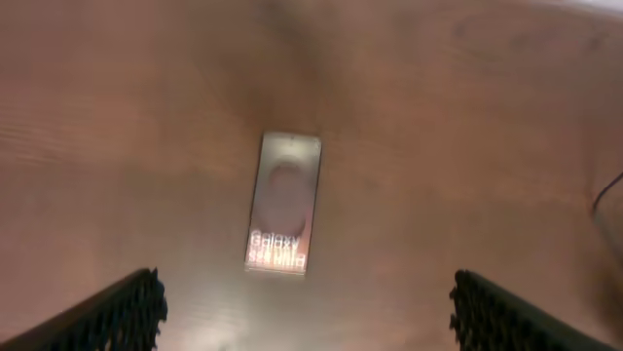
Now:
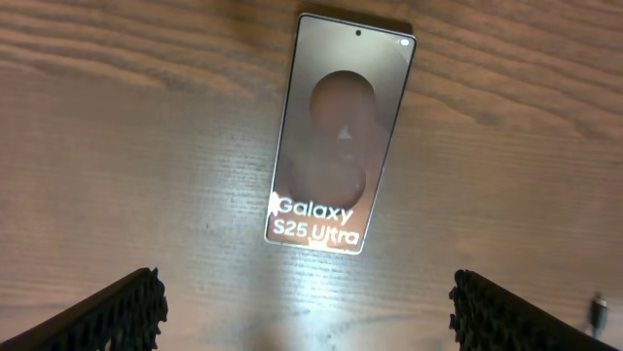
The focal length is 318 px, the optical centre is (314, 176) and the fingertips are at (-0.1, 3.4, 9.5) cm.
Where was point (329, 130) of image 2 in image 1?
[281, 192]
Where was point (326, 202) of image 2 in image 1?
[282, 233]
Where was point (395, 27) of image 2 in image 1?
[311, 139]
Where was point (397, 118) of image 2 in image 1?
[318, 184]
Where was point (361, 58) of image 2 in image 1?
[294, 154]
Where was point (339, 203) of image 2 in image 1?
[290, 232]
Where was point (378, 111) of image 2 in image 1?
[306, 181]
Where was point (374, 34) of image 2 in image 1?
[300, 141]
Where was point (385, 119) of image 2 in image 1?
[311, 185]
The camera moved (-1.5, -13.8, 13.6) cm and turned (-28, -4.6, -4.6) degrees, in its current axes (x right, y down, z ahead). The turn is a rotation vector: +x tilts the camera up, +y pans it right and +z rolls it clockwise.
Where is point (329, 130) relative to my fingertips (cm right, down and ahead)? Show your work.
Match in image 1: (281, 192)
Lens distortion: small
Corrected for the turn = (281, 192) rotated by (28, 4.6, 4.6) degrees = (311, 25)
Parallax in y = 25 − 130 = -105 px
Pixels from centre = 25 − 176 = -151 px
Depth = (focal length × move down − pixels from centre × move ahead) ÷ parallax = (318 × (-13.8) − (-151) × 13.6) ÷ (-105) = (-4388.4 − (-2053.6)) ÷ (-105) = -2334.8 ÷ (-105) = 22.2 cm
Right of the camera = (x − centre x) × depth ÷ focal length = (329 − 314) × 22.2 ÷ 318 = 1.0 cm
Down from the camera = (y − centre y) × depth ÷ focal length = (130 − 176) × 22.2 ÷ 318 = -3.2 cm
From the fingertips = (right, down, depth) − fingertips = (1.0, -3.2, 22.2) − (-0.1, 3.4, 9.5) = (1.1, -6.6, 12.7) cm
Between the fingers? no
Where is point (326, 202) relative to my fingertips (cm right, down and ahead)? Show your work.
Match in image 1: (282, 233)
Lens distortion: small
Corrected for the turn = (282, 233) rotated by (28, 4.6, 4.6) degrees = (309, 72)
Parallax in y = 72 − 202 = -130 px
Pixels from centre = 72 − 176 = -104 px
Depth = (focal length × move down − pixels from centre × move ahead) ÷ parallax = (318 × (-13.8) − (-104) × 13.6) ÷ (-130) = (-4388.4 − (-1414.4)) ÷ (-130) = -2974 ÷ (-130) = 22.9 cm
Right of the camera = (x − centre x) × depth ÷ focal length = (326 − 314) × 22.9 ÷ 318 = 0.9 cm
Down from the camera = (y − centre y) × depth ÷ focal length = (202 − 176) × 22.9 ÷ 318 = 1.9 cm
From the fingertips = (right, down, depth) − fingertips = (0.9, 1.9, 22.9) − (-0.1, 3.4, 9.5) = (1.0, -1.5, 13.4) cm
Between the fingers? no
